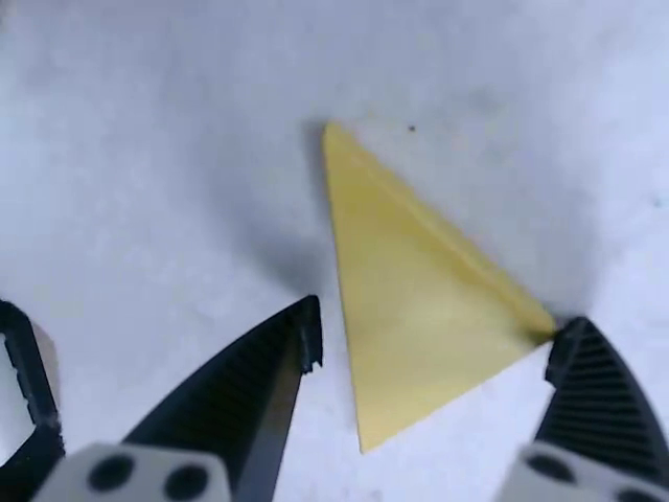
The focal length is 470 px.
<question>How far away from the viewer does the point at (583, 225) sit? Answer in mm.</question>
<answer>Approximately 105 millimeters.</answer>
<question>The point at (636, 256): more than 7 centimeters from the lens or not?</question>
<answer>Yes.</answer>
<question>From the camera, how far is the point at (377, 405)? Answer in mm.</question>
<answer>Approximately 134 millimeters.</answer>
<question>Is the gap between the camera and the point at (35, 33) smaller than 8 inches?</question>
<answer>Yes.</answer>
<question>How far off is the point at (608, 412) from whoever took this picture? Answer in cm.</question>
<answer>Approximately 8.8 centimeters.</answer>
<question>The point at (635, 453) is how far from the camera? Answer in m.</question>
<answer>Approximately 0.080 meters.</answer>
